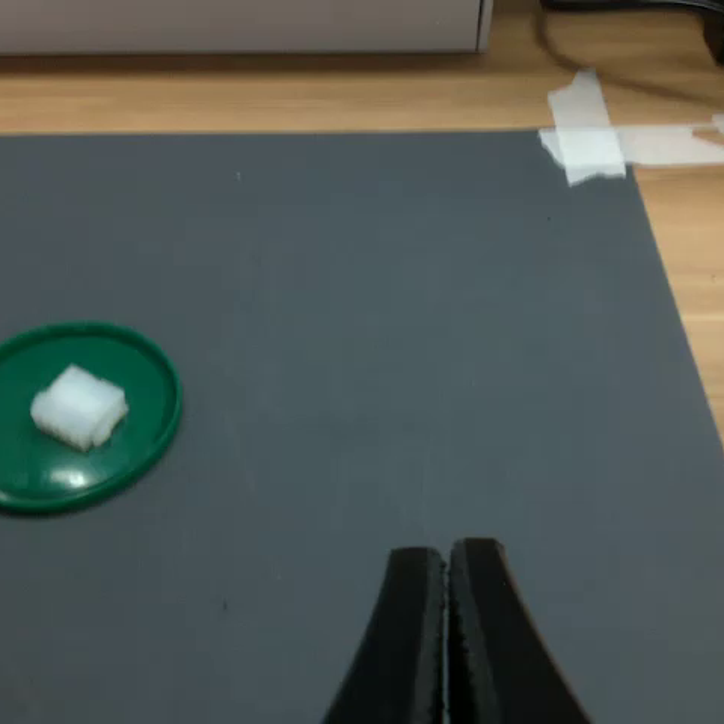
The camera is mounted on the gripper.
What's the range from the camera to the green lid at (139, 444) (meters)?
0.341 meters

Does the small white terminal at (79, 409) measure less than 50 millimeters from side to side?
yes

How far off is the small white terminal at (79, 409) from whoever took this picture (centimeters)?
33.5 centimeters

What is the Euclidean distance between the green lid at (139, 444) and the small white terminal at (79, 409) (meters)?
0.025 meters

